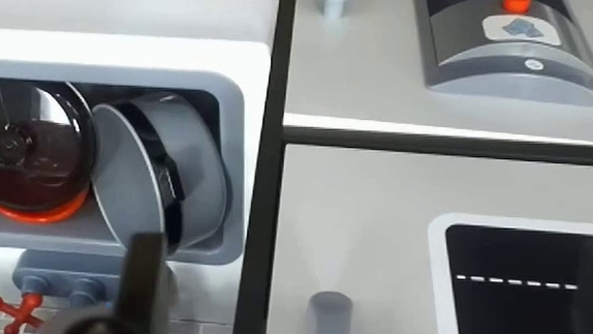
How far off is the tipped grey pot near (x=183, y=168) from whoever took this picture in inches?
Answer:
It's roughly 20.5 in from the lens.
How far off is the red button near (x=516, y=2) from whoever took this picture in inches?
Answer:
It's roughly 19.6 in from the lens.
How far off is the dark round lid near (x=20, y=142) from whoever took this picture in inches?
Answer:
It's roughly 22.0 in from the lens.
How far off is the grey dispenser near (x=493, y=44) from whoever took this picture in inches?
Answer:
It's roughly 18.6 in from the lens.
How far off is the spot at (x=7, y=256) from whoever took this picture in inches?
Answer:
It's roughly 24.6 in from the lens.
